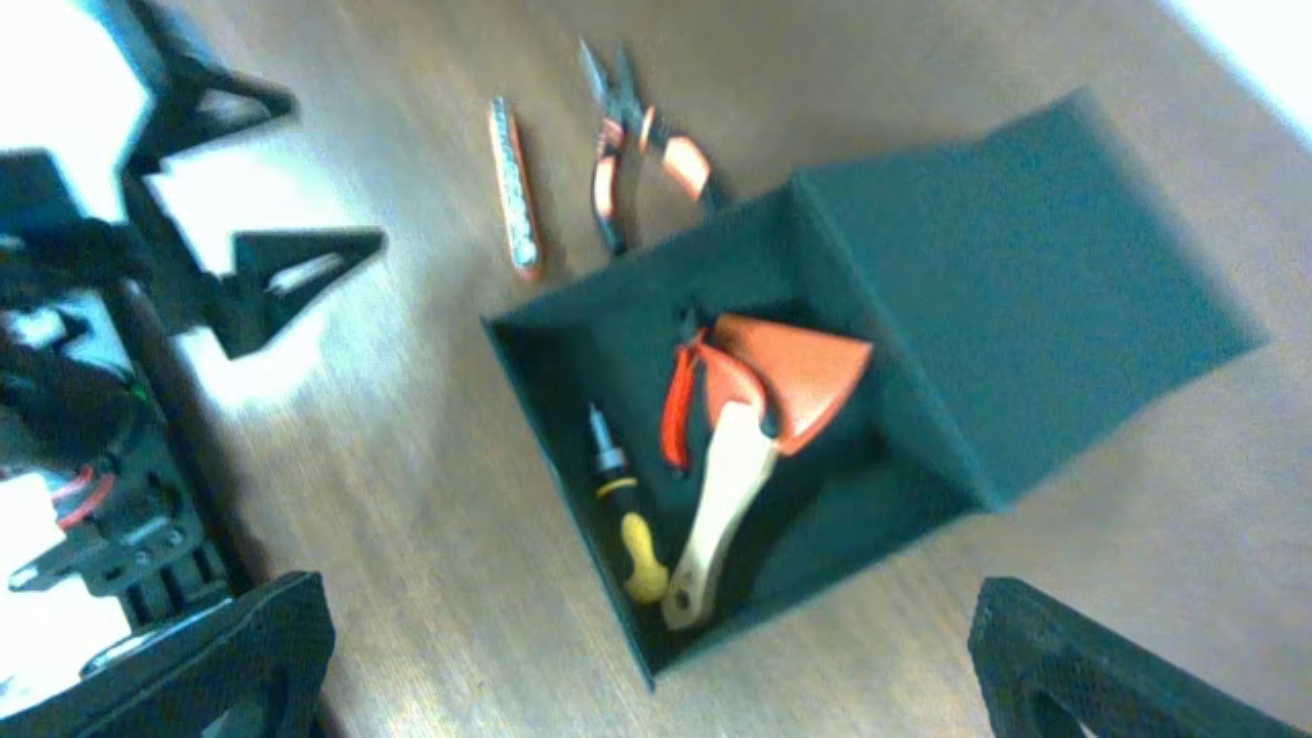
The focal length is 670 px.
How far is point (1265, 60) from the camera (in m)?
0.466
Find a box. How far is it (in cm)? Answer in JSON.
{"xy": [980, 253], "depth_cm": 40.5}
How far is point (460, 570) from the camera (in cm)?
39.5
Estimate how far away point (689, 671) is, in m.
0.378
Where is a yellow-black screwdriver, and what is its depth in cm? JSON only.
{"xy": [618, 493], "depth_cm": 38.6}
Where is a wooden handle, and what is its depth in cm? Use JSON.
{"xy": [741, 454], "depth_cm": 37.6}
